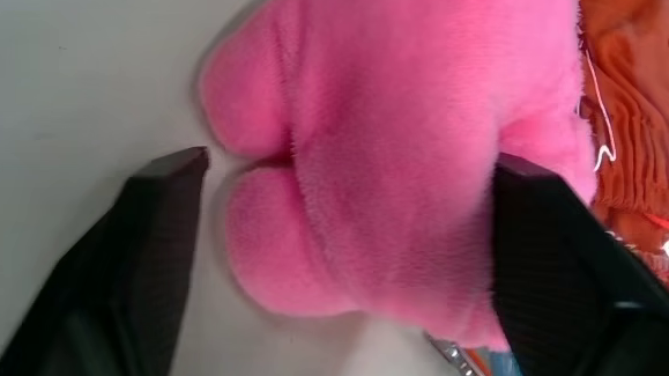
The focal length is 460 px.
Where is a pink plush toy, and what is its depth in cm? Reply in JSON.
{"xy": [413, 57], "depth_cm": 8.5}
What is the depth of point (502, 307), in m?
0.078
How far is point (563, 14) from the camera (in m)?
0.089
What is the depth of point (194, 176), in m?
0.087
